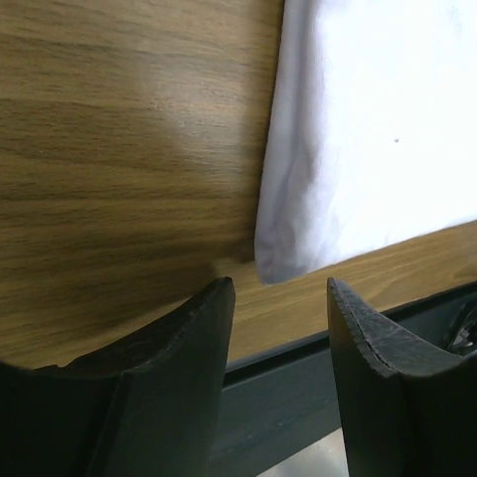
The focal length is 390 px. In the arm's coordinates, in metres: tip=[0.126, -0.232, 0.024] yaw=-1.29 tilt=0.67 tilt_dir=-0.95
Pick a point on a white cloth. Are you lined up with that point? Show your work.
White cloth: pixel (427, 114)
Spot straight below the gripper: (271, 278)
Offset right in the picture ≈ 0.068 m
Offset up in the picture ≈ 0.052 m
Picture right, in the arm's axes = (cos(yaw), sin(yaw)) = (cos(-1.29), sin(-1.29)) = (0.277, -0.961)
Picture up, in the arm's axes = (-sin(yaw), cos(yaw)) = (0.961, 0.277)
Move = offset right · picture right + offset up · picture up = 0.068 · (0.277, -0.961) + 0.052 · (0.961, 0.277) = (0.069, -0.051) m
Target = tip + move = (0.126, -0.232) + (0.069, -0.051) = (0.195, -0.283) m
Distance to move = √(0.069² + (-0.051)²) = 0.086 m
Lined up (within 0.02 m)? 0.086 ≥ 0.02, so no
